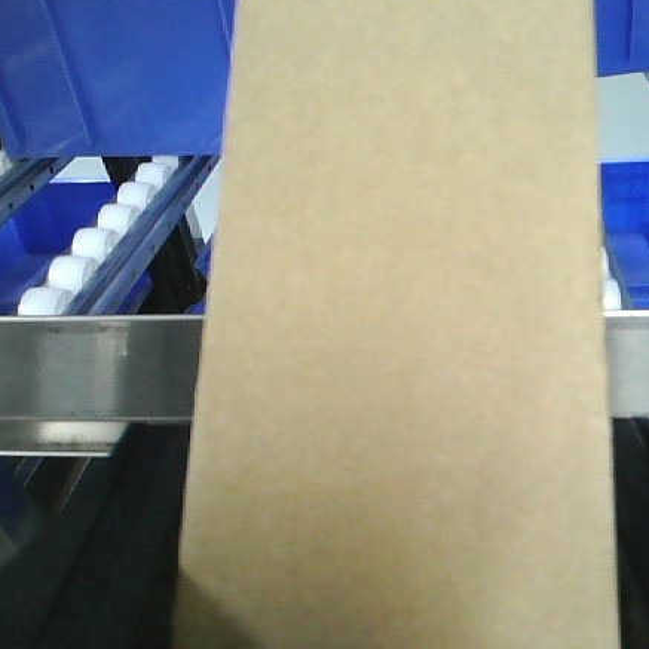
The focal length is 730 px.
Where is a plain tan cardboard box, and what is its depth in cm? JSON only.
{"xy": [404, 308], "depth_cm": 8.7}
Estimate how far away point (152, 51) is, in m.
0.571
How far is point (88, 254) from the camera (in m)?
0.522
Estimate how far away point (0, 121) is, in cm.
62.2
